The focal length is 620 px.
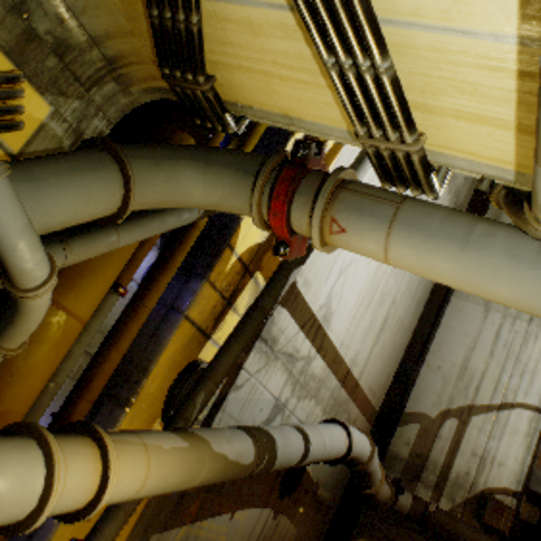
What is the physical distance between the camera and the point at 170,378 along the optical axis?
704cm

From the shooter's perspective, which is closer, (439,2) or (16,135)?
(439,2)

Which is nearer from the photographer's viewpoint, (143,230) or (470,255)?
(470,255)

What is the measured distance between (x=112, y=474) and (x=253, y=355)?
4.24 meters

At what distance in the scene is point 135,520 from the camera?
7453 millimetres

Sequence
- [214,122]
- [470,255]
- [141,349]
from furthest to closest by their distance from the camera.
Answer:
[141,349] > [214,122] > [470,255]

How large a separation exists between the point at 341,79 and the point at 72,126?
7.61 ft

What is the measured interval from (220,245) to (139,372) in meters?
1.62

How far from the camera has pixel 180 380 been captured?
7.13 metres

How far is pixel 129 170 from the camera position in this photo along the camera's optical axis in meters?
4.23

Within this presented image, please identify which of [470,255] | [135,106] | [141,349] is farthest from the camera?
[141,349]

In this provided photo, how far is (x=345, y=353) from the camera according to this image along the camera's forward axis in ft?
38.9

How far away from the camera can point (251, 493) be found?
10.1 meters

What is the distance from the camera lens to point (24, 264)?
3.59 meters

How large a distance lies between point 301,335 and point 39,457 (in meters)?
6.11

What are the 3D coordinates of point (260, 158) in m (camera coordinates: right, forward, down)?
(-0.08, 4.64, -0.87)

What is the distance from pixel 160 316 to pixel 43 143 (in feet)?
9.43

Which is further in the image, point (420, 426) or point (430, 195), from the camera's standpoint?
point (420, 426)

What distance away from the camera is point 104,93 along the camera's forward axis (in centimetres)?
475

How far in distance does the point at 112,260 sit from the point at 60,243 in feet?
2.30

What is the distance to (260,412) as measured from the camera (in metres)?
9.44

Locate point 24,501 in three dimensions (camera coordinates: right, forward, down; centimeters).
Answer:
(-145, 386, 132)

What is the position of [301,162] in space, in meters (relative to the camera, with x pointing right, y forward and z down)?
(0.22, 4.42, -0.81)
